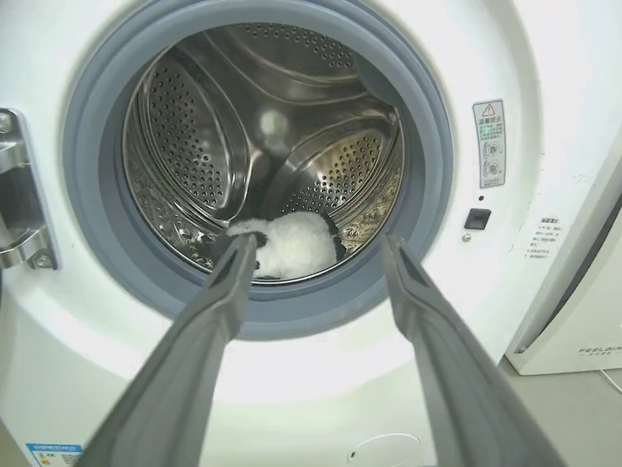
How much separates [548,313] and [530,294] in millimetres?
433

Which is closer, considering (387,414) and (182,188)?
(387,414)

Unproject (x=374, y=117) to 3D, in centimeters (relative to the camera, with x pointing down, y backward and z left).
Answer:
(-24.1, -65.1, -13.2)

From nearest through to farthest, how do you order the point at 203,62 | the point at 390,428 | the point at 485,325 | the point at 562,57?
the point at 562,57, the point at 485,325, the point at 390,428, the point at 203,62

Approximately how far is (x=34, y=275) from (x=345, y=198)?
1.840 ft

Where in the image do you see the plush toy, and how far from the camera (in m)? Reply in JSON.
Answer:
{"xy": [295, 245], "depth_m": 0.521}

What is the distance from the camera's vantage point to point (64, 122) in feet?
0.81

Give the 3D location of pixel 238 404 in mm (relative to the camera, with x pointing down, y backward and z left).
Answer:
(208, -392, 88)

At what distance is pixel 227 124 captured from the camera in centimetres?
63.9

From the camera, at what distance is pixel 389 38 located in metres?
0.23

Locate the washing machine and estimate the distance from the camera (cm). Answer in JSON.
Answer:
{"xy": [521, 59], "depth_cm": 23.5}

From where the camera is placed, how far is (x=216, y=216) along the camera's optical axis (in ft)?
2.35

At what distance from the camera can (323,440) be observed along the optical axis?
45.1 centimetres

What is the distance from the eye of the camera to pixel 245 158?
26.54 inches

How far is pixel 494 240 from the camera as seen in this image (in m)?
0.33

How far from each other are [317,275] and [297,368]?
0.12 metres

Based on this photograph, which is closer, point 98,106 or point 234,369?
point 98,106

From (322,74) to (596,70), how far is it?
460mm

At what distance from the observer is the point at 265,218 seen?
733 mm
